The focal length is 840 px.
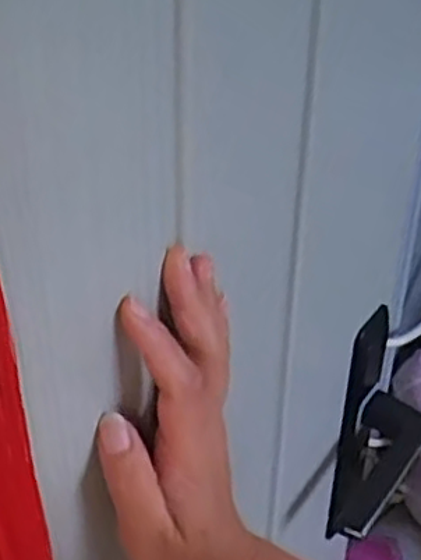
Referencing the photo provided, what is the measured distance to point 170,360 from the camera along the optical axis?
335 mm

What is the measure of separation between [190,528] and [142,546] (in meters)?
0.02

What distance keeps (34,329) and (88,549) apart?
0.613 feet

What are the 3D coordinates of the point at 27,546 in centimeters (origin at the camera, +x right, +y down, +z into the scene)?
(-6.8, 9.9, 30.0)

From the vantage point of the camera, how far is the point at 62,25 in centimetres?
39.0

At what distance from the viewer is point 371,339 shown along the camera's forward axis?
65.6cm

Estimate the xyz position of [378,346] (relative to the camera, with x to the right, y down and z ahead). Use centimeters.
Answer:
(12.9, 5.2, 66.5)

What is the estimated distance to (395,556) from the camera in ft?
3.14

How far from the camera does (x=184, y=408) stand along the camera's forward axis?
0.34 meters

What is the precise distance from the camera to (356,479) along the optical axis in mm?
698

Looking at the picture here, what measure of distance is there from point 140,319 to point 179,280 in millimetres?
31

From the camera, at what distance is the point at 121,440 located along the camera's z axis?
34.4 centimetres

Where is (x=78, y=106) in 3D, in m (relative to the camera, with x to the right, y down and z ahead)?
(-0.067, -0.088, 0.423)

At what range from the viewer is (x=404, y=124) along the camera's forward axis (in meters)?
0.74

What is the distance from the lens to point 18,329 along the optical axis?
1.712 ft
